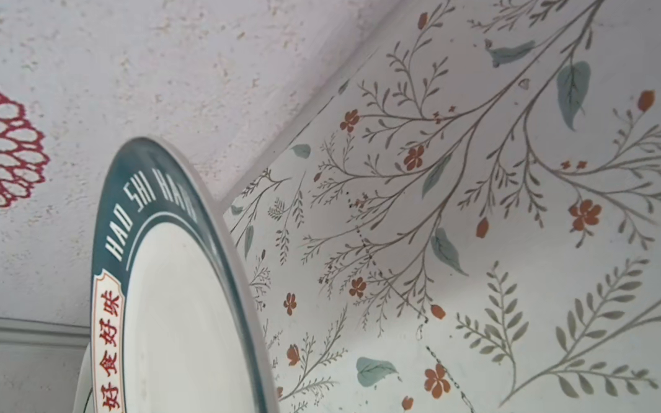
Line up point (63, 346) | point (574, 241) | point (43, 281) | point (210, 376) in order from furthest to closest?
point (63, 346)
point (43, 281)
point (574, 241)
point (210, 376)

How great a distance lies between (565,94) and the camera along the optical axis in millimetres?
231

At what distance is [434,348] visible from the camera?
0.24m

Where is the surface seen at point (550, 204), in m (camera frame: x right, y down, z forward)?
(0.107, 0.001, 0.220)

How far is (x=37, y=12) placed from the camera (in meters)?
0.30

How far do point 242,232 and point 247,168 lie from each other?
3.24 inches

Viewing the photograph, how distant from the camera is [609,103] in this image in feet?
0.71

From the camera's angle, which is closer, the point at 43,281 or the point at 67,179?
the point at 67,179

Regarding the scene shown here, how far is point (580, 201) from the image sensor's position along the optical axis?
0.21 meters

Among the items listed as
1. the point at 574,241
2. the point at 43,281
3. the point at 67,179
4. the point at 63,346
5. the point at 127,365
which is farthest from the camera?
the point at 63,346

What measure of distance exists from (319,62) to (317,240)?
160mm

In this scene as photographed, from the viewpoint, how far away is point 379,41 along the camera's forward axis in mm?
342

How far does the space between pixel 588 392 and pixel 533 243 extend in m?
0.07

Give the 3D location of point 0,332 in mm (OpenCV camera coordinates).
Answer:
(-542, 192, 608)

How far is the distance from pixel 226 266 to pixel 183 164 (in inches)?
1.26

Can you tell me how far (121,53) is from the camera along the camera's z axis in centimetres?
34.6

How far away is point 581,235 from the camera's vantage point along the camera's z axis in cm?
20.7

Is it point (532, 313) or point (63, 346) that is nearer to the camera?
point (532, 313)

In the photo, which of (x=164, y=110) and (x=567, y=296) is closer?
(x=567, y=296)

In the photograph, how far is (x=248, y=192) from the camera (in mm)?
428

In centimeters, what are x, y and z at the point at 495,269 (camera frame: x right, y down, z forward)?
(8.5, 3.2, 22.9)

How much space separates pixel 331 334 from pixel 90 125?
297mm

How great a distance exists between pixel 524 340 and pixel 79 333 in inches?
29.56
